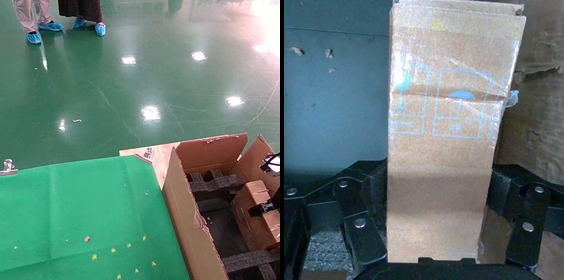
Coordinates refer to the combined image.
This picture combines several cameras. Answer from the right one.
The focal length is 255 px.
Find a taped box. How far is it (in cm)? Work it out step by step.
Pixel: (444, 116)
Edges: (388, 130), (499, 132)
Span in the image = √((499 - 388)² + (132 - 130)²) = 111 px
Real span ≈ 5.3 cm
Depth = focal length × real span / span in the image = 255 × 5.3 / 111 = 12.2 cm
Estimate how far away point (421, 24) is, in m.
0.11
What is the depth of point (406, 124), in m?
0.12
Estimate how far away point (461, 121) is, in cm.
12.0
